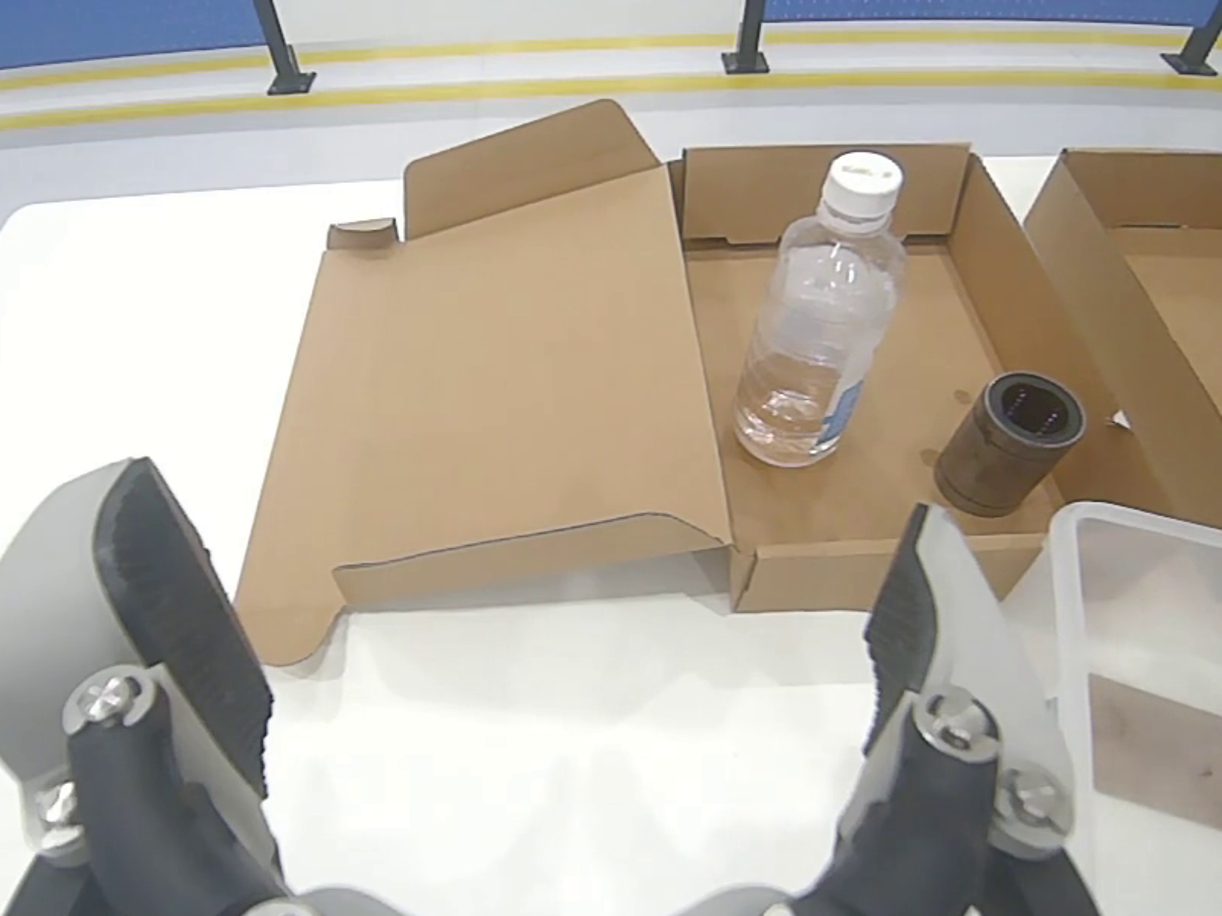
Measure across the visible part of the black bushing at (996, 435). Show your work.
Actual size ≈ 5.1 cm
Edge pixels: (969, 411), (1044, 479)
Size in the image = √((1044 - 969)² + (479 - 411)²) = 101 px
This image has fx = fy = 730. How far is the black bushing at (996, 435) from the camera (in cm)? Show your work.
Depth = focal length × actual size / size in the image = 730 × 5.1 / 101 = 36.9 cm
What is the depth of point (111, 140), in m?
2.185
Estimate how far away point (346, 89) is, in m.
2.268
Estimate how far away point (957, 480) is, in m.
0.407
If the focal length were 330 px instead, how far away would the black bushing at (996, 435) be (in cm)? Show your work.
Depth = focal length × actual size / size in the image = 330 × 5.1 / 101 = 16.7 cm
